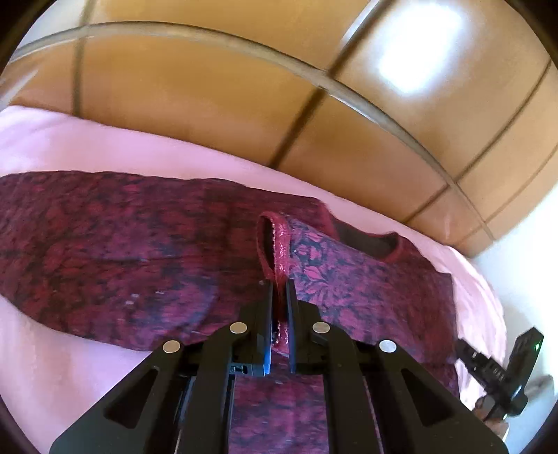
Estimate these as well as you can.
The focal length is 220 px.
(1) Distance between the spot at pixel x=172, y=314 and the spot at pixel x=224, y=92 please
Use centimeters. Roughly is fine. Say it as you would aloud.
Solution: twenty-eight centimetres
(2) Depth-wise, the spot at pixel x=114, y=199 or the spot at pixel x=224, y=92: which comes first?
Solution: the spot at pixel x=114, y=199
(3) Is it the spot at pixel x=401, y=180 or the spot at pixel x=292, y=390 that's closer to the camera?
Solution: the spot at pixel x=292, y=390
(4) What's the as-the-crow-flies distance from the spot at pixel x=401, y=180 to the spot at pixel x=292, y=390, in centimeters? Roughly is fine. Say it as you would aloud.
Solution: forty-two centimetres
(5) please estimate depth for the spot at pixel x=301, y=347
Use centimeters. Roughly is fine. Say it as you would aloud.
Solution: seven centimetres
